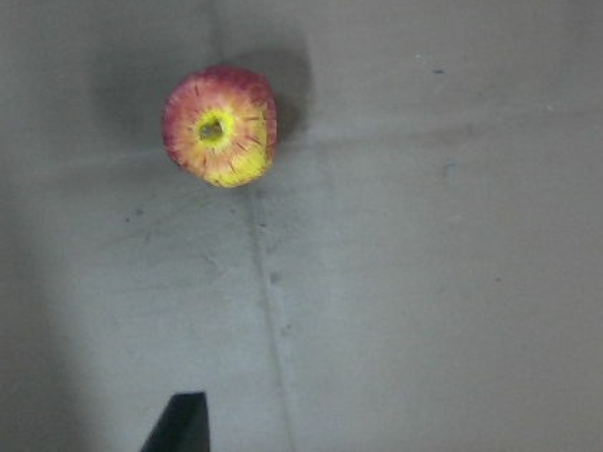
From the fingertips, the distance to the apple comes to 24.0 centimetres.
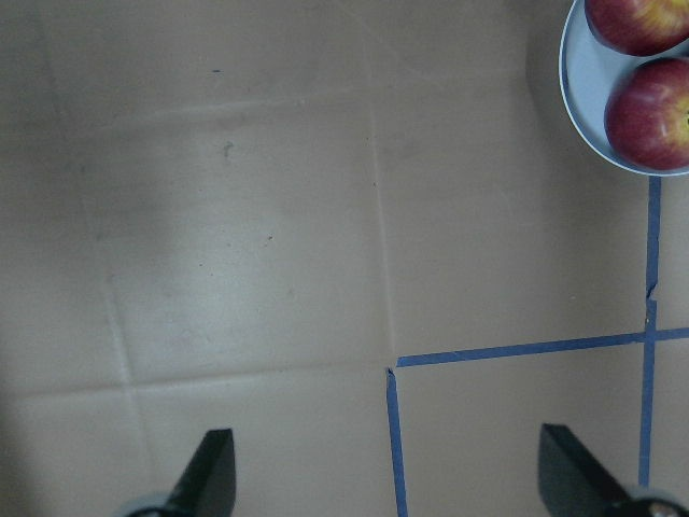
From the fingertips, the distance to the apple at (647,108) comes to 31.2 centimetres.
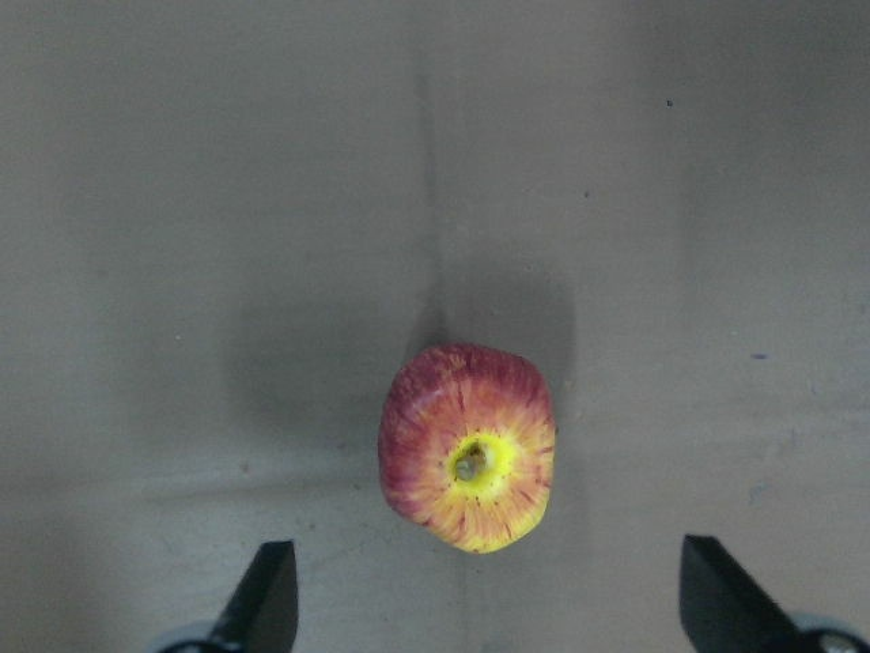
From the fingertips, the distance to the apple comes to 4.9 centimetres.
